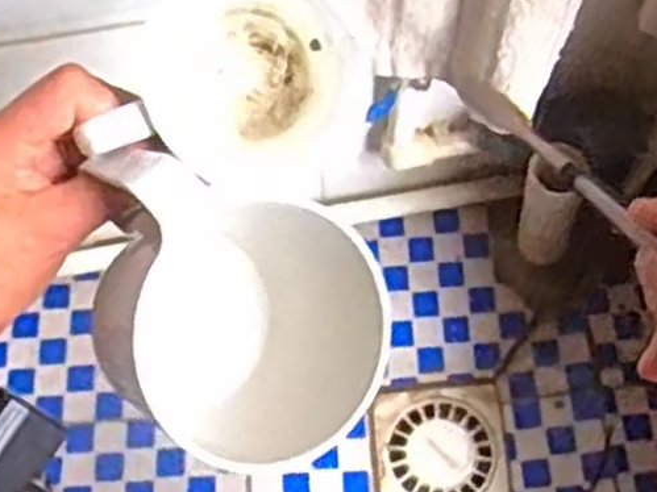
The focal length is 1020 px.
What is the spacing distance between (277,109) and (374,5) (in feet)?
0.646

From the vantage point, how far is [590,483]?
0.839 metres

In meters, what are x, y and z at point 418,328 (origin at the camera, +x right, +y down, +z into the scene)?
(0.080, 0.073, 0.910)

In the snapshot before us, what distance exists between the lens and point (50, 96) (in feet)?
1.250

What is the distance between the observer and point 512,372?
0.890 m

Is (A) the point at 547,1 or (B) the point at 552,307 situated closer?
(A) the point at 547,1

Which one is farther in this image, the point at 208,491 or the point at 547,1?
the point at 208,491

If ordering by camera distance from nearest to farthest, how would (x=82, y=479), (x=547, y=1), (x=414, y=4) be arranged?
(x=547, y=1)
(x=414, y=4)
(x=82, y=479)

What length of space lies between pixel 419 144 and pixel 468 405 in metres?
0.236

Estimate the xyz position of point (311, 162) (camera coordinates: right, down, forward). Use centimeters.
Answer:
(-1.4, -7.3, 89.2)

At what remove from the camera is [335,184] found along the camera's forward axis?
0.904 m

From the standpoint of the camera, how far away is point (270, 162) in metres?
0.880

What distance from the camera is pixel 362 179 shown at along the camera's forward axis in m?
0.908

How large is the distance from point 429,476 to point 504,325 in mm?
146

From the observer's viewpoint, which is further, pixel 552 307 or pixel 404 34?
pixel 552 307

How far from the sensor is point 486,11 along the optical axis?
591 mm

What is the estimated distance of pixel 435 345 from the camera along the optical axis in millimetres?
905

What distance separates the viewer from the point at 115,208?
409mm

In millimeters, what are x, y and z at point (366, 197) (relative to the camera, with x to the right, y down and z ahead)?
(35, -43, 914)

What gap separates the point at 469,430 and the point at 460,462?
0.092 feet

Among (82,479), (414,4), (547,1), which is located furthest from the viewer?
(82,479)

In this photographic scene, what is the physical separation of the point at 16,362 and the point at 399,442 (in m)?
0.333

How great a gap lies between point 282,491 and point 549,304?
279 mm
